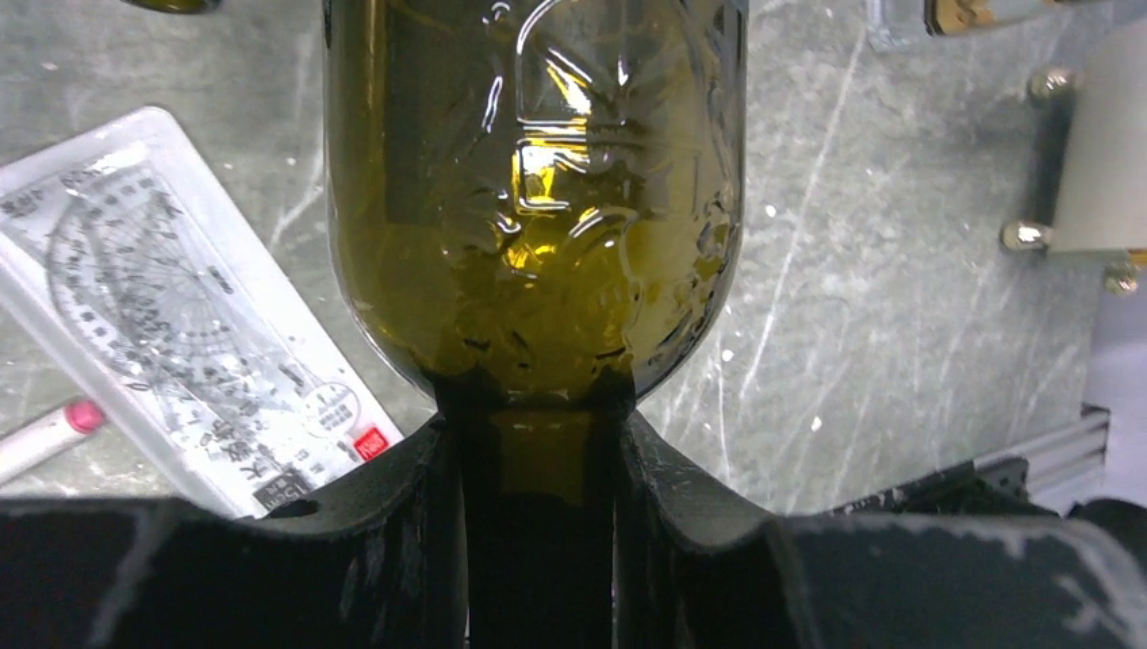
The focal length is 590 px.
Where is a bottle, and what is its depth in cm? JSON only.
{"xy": [536, 118], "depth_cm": 7.7}
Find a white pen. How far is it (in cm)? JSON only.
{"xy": [61, 426], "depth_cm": 21.0}
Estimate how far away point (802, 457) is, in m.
0.417
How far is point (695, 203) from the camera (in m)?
0.090
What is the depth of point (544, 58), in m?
0.075
